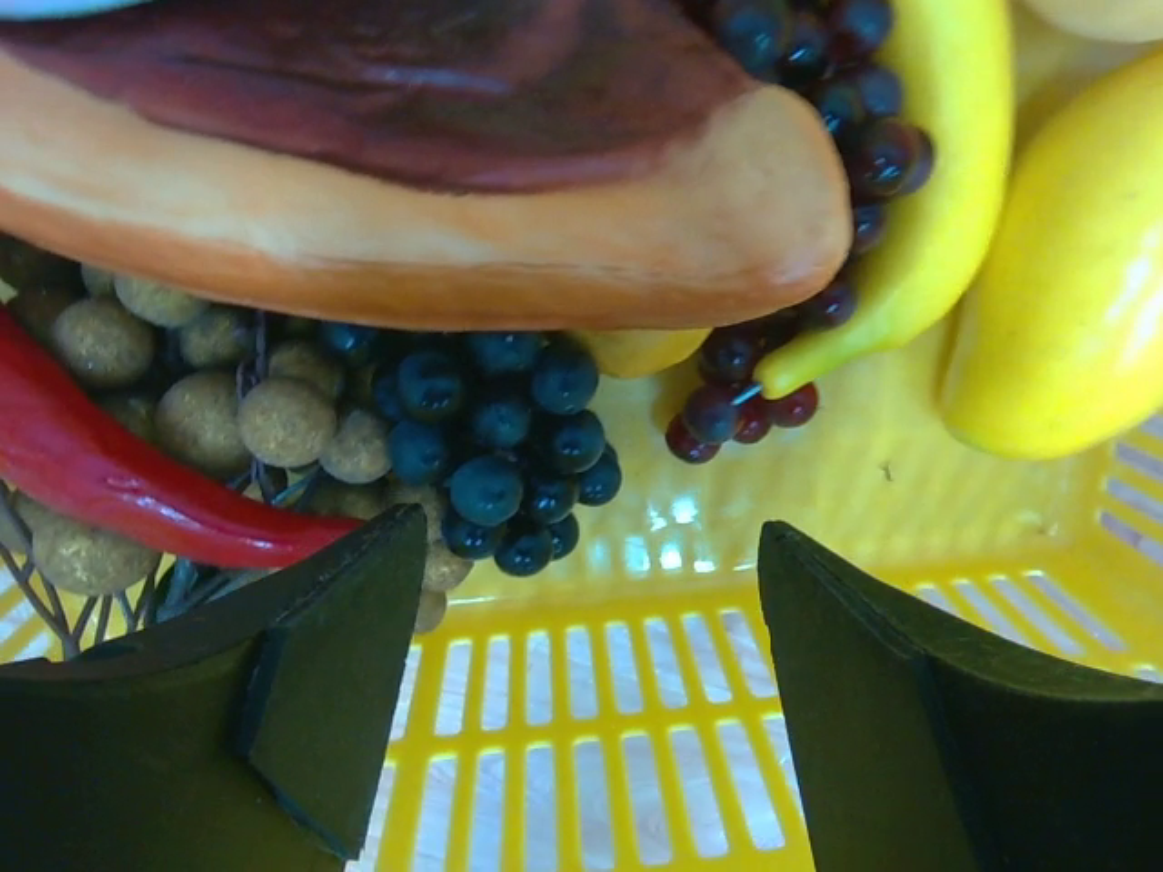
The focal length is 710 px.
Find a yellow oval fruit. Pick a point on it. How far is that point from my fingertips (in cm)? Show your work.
Where the fingertips would meet: at (589, 530), depth ≈ 14.9 cm
Yellow oval fruit: at (1056, 367), depth ≈ 19.7 cm
Forward = object depth − fingertip depth = 19.7 − 14.9 = 4.8 cm
Right of the fingertips ≈ 13.1 cm
Down from the fingertips ≈ -3.9 cm
Total distance = √(forward² + right² + down²) = √(4.8² + 13.1² + (-3.9)²) = 14.5 cm
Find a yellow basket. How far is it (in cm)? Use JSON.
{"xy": [591, 716], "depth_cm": 22.2}
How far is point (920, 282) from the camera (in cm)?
19.8
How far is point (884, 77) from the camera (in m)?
0.178
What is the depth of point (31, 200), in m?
0.123
